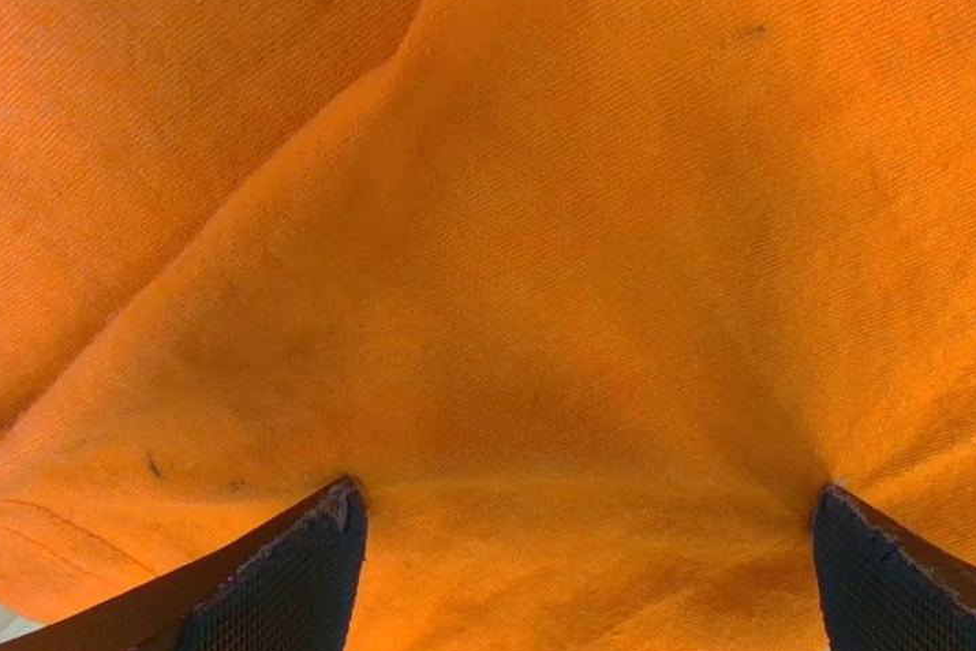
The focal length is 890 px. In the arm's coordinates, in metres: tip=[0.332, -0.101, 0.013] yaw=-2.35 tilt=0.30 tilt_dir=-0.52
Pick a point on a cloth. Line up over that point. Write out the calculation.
Cloth: pixel (690, 202)
Where the gripper would land: (585, 508)
Offset right in the image ~ 0.014 m
Offset up in the image ~ 0.054 m
Image right, in the arm's axes = (cos(yaw), sin(yaw)) = (cos(-2.35), sin(-2.35)) = (-0.703, -0.711)
Image up, in the arm's axes = (-sin(yaw), cos(yaw)) = (0.711, -0.703)
Move = offset right * image right + offset up * image up = 0.014 * (-0.703, -0.711) + 0.054 * (0.711, -0.703) = (0.029, -0.048) m
Target = tip + move = (0.332, -0.101) + (0.029, -0.048) = (0.361, -0.149) m
Distance to move = sqrt(0.029**2 + (-0.048)**2) = 0.056 m
Lined up to begin with (within 0.02 m)? 0.056 >= 0.02, so no
